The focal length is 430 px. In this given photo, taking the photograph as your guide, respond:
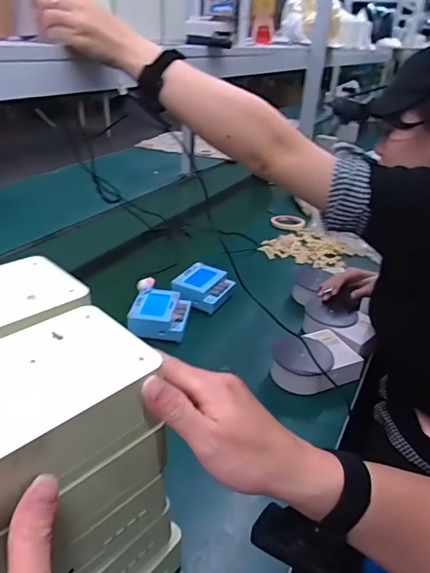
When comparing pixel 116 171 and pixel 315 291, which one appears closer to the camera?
pixel 315 291

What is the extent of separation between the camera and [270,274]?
0.985 m

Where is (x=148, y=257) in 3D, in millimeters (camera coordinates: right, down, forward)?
(-173, -77, 1123)

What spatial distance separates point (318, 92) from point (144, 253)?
2.433ft

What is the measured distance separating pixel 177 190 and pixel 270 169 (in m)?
1.046

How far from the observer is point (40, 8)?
0.535 meters

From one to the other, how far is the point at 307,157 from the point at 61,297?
0.365m

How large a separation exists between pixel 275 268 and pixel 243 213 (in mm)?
366

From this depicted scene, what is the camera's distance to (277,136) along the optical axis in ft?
1.843

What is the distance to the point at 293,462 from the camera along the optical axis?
0.298m

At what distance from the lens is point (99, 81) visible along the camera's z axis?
605 mm

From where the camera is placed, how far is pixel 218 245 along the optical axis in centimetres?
113.3

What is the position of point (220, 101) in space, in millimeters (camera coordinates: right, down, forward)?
(8, -239, 558)

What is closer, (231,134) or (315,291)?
(231,134)

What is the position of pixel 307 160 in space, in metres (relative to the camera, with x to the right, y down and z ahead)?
(0.122, -0.165, 0.564)

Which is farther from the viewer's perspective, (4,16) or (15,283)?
(4,16)

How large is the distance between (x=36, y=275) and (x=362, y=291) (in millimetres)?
588

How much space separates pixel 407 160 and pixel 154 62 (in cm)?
40.6

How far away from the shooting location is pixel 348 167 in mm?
570

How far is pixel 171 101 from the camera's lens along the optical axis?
57.3 cm

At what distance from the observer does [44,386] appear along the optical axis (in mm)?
282

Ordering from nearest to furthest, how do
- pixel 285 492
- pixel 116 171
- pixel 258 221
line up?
1. pixel 285 492
2. pixel 258 221
3. pixel 116 171

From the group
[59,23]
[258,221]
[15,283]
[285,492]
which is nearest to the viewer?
[285,492]
